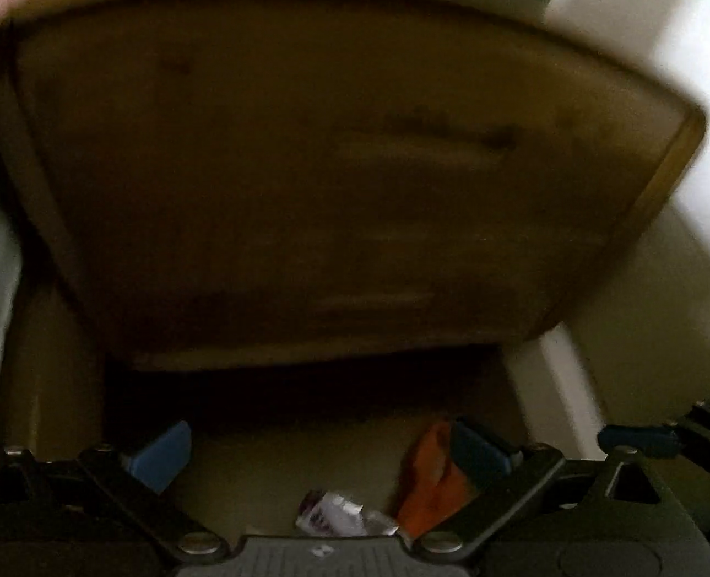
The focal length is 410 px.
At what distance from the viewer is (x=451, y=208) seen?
27.8 centimetres

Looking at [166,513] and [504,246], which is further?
[504,246]

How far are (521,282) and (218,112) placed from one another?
313 mm

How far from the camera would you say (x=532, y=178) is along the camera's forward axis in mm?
268

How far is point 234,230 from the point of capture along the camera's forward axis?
0.822ft

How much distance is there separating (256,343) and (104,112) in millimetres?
245

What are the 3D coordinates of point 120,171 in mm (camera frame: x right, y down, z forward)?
(-126, -67, 192)

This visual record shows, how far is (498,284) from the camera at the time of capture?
372 mm

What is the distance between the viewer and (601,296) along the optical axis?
1.420ft

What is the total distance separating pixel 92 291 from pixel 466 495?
0.415 meters

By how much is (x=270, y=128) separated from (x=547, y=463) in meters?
0.192

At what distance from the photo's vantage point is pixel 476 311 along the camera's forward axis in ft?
1.330

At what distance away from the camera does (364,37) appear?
0.169 meters

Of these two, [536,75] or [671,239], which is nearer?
[536,75]

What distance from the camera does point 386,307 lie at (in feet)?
1.189

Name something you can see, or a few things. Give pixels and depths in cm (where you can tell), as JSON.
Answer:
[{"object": "wooden nightstand", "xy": [325, 175], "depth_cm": 23.4}, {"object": "orange wrapper", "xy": [428, 487], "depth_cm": 39.4}, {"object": "white wall", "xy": [683, 38]}]

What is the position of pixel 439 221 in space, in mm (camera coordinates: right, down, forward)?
(60, -48, 287)

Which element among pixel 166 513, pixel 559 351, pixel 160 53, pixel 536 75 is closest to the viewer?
pixel 166 513
